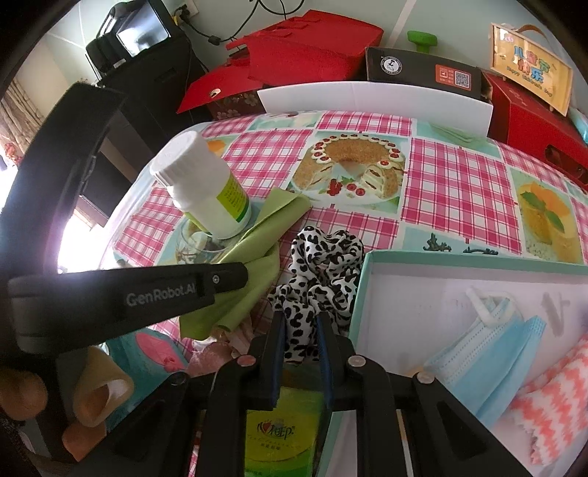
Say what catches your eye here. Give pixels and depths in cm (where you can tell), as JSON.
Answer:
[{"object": "teal-rimmed white box", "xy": [362, 286], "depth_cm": 12.6}, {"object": "green tissue pack", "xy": [283, 433], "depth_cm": 9.4}, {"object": "black box", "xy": [423, 70]}, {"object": "white board", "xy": [368, 97], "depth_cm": 26.8}, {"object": "blue face mask", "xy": [496, 349]}, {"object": "pink-and-white zigzag cloth", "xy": [551, 404]}]

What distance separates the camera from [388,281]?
5.79 inches

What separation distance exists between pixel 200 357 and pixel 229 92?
0.504 m

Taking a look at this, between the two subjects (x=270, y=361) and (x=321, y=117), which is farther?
(x=321, y=117)

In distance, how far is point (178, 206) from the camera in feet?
0.552

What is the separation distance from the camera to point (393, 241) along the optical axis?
16.6cm

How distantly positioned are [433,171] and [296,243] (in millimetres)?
160

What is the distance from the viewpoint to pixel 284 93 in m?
0.325

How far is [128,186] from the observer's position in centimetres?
55.6

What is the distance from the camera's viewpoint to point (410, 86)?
22.0cm

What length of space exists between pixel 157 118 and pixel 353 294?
26.98 inches

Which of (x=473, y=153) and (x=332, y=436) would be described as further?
(x=473, y=153)

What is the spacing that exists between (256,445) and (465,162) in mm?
299

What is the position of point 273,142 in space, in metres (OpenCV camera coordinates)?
(-0.033, -0.154, 0.269)

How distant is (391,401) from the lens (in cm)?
5.4

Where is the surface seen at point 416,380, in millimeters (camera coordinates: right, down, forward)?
(42, 43, 63)

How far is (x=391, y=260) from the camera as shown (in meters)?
0.134

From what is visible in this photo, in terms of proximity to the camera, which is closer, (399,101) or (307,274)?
(307,274)
